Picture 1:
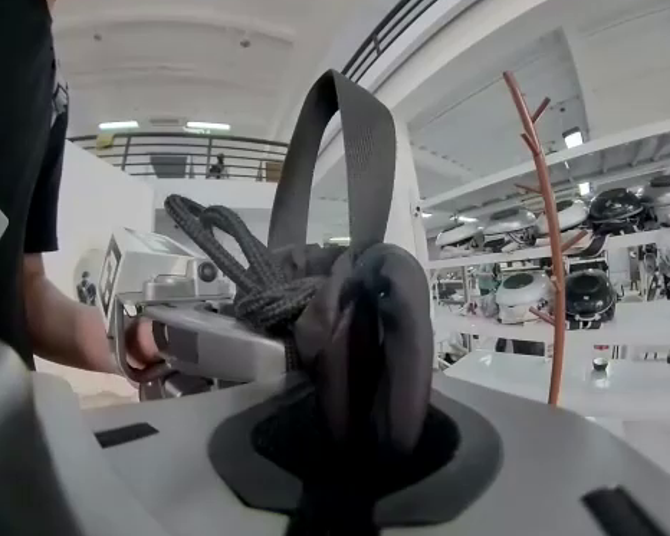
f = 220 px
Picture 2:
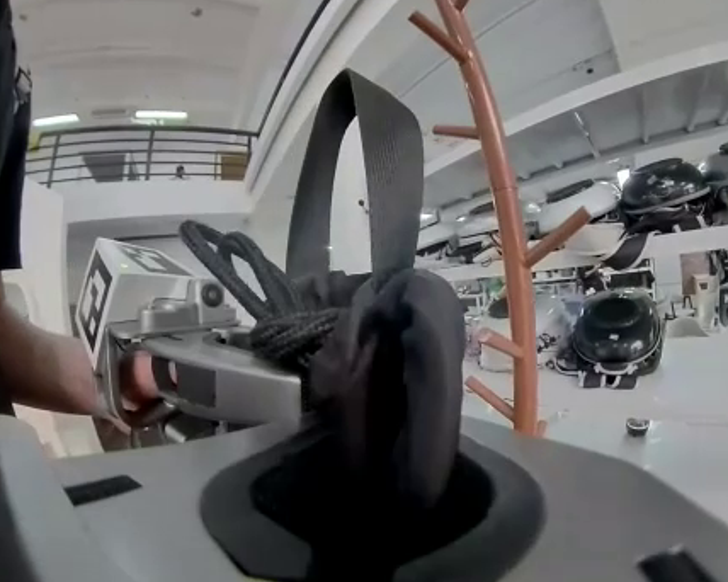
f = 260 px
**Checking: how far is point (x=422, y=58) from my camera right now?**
1424 millimetres

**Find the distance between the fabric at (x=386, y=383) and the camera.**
84 millimetres

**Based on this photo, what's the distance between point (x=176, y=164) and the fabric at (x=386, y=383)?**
4282 millimetres

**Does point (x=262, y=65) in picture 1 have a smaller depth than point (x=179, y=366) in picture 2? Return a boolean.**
False

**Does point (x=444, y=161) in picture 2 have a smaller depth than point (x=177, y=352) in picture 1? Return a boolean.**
False

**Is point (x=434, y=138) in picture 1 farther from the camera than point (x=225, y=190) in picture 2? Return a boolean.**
False

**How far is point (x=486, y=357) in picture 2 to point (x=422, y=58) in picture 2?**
1982 millimetres

